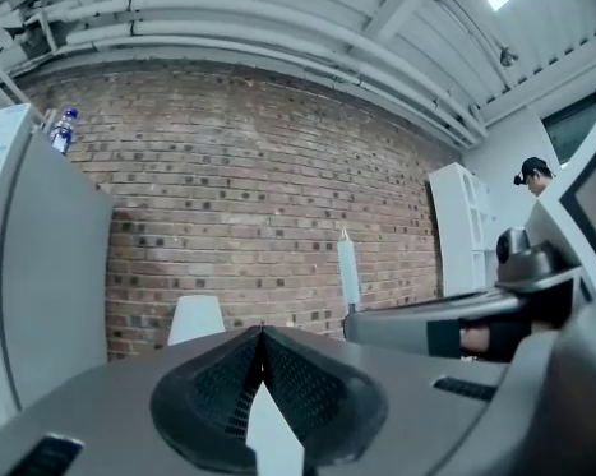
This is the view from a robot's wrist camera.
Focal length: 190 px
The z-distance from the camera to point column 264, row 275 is 86.5 centimetres.
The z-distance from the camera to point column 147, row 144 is 69.6 centimetres.
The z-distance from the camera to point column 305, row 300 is 93.4 centimetres.
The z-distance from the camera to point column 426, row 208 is 148.0 centimetres.
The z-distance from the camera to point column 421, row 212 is 143.8 centimetres.
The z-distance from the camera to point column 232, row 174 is 86.3 centimetres.
